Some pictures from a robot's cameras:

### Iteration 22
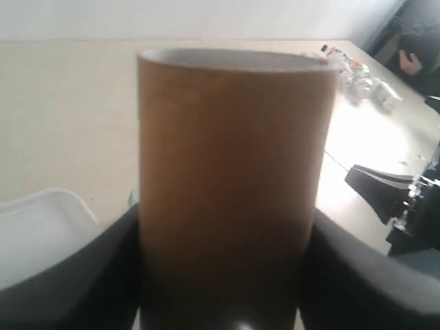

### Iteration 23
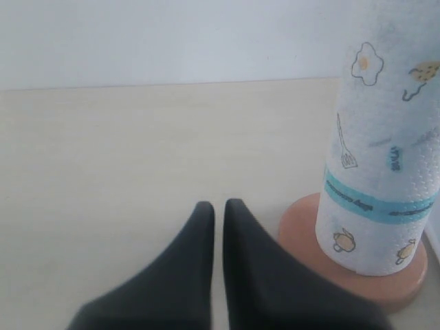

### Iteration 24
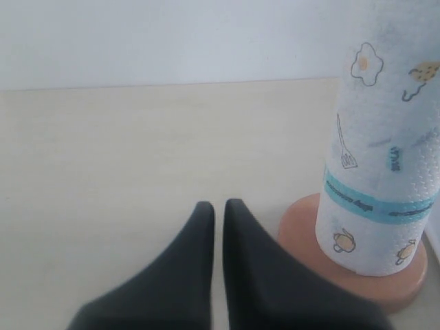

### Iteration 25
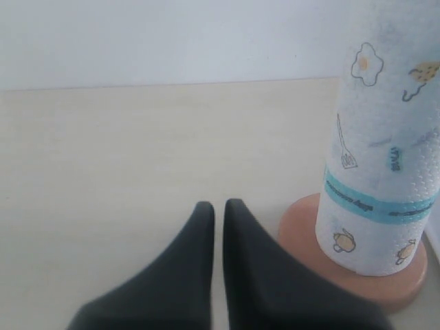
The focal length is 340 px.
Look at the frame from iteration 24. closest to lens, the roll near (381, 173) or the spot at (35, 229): roll near (381, 173)
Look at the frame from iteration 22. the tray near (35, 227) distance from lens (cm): 37.1
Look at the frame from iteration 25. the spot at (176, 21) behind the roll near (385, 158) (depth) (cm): 37.7
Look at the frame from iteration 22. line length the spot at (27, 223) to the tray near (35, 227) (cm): 0.9
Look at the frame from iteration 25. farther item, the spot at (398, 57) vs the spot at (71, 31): spot at (71, 31)
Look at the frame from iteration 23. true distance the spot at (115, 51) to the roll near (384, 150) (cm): 52.3
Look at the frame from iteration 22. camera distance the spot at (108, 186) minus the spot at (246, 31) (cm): -59.5
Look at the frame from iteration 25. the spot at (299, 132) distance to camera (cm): 49.6
